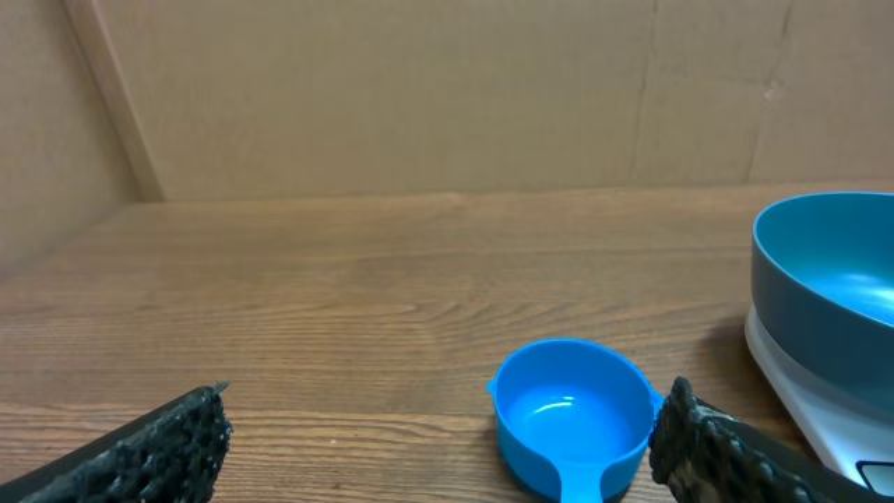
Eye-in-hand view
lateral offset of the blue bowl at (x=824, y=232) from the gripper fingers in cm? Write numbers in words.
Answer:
right by twenty-seven centimetres
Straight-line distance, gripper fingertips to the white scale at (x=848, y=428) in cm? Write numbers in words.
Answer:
twenty-seven centimetres
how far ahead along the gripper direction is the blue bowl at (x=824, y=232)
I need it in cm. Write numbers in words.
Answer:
twenty-two centimetres
